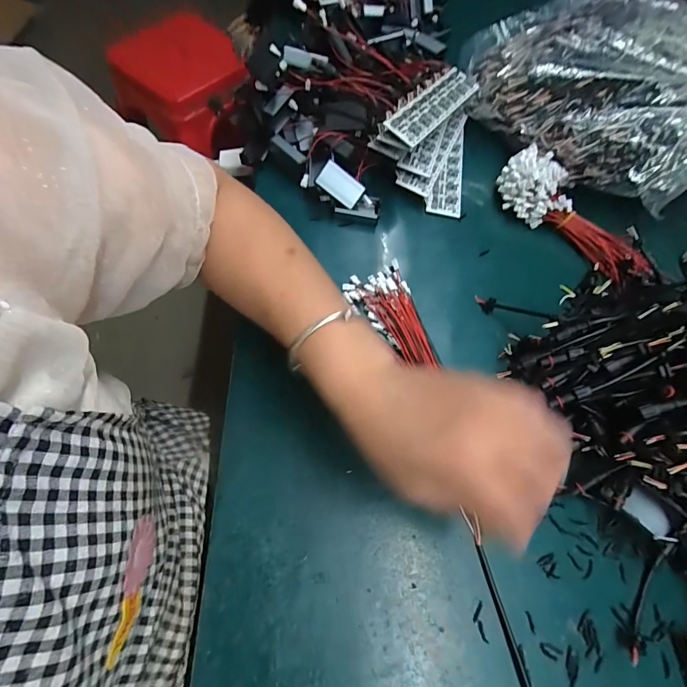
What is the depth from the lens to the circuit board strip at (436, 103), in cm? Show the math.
Opposite edges: (397, 138), (470, 77)
Actual size across the view ≈ 10.9 cm
Apparent size = √((470 - 397)² + (138 - 77)²) = 95 px
Focal length ≈ 380 px
Depth = focal length × actual size / apparent size = 380 × 10.9 / 95 = 43.6 cm
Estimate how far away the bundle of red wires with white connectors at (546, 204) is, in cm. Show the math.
Opposite edges: (508, 159), (619, 280)
Actual size across the view ≈ 18.6 cm
Apparent size = √((619 - 508)² + (280 - 159)²) = 164 px
Depth = focal length × actual size / apparent size = 380 × 18.6 / 164 = 43.1 cm
